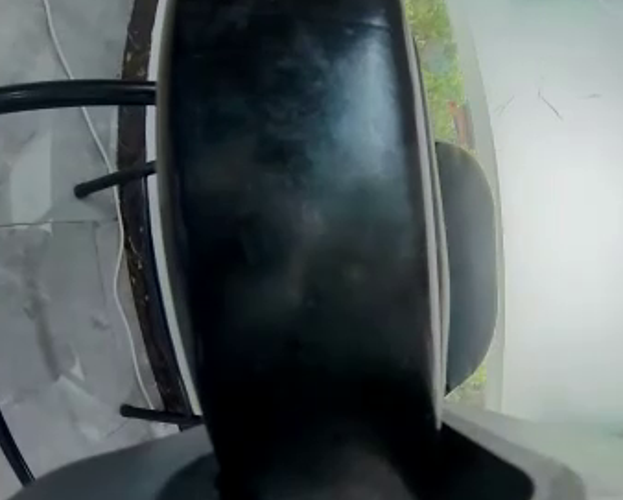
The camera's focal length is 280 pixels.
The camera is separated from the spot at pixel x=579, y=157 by 50.7 cm.
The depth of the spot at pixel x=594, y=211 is 49.9 cm.
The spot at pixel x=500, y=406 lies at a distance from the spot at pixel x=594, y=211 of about 61.5 cm.
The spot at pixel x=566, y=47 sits 48.7 cm from the camera.
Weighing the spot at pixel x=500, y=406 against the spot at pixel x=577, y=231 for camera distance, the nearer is the spot at pixel x=577, y=231.
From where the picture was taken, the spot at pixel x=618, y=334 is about 47.3 cm away.
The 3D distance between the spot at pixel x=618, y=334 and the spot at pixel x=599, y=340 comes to 6.6 cm.
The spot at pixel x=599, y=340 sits 49.7 cm from the camera.
